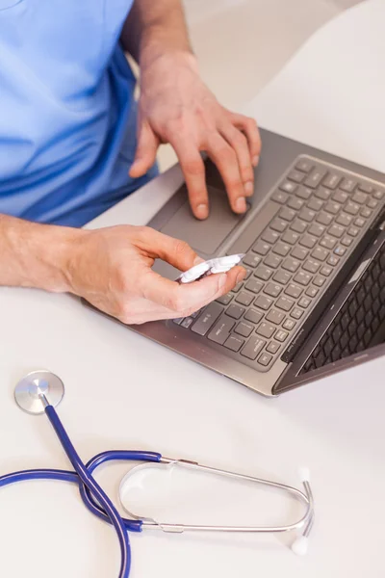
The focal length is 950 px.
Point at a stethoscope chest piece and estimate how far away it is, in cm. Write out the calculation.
Location: (38, 391)
Edge pixels: (16, 401), (62, 381)
Size in the image = sqrt((62 - 16)^2 + (401 - 381)^2) = 50 px
Actual size: about 4.5 cm
Depth = focal length * actual size / size in the image = 950 * 4.5 / 50 = 85.5 cm
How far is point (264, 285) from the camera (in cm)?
91.9
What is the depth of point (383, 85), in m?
1.14
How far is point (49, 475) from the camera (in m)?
0.81
